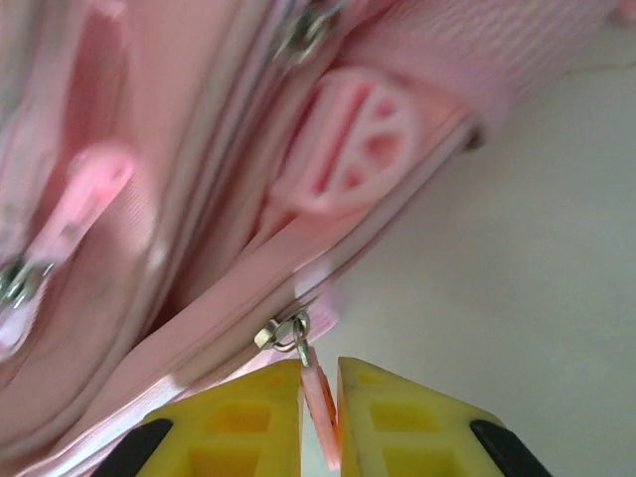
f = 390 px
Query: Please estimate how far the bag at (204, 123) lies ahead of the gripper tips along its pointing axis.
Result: 0.4 inches
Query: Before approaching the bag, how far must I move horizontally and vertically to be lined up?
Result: left: 0.9 inches and up: 2.3 inches
